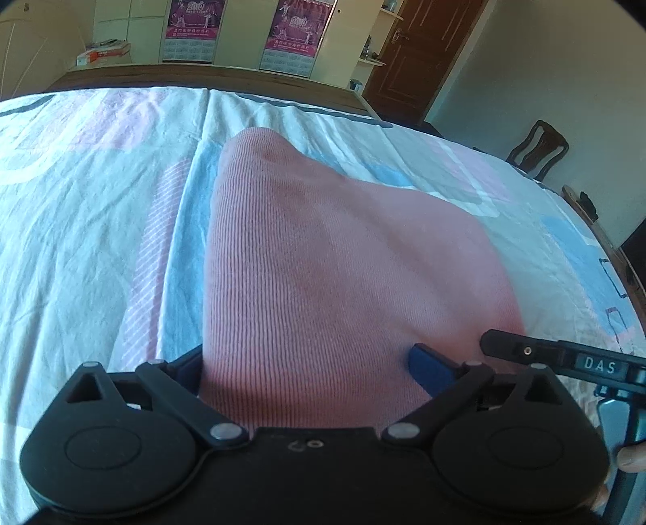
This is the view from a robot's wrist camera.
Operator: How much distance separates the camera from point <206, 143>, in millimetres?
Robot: 264 millimetres
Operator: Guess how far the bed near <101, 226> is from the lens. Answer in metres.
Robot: 0.176 metres
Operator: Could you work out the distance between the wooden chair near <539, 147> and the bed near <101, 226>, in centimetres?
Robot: 263.6 centimetres
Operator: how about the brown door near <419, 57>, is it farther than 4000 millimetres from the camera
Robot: No
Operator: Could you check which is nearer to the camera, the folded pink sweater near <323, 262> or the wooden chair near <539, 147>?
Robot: The folded pink sweater
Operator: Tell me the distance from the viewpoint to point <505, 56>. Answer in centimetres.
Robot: 183.3 centimetres
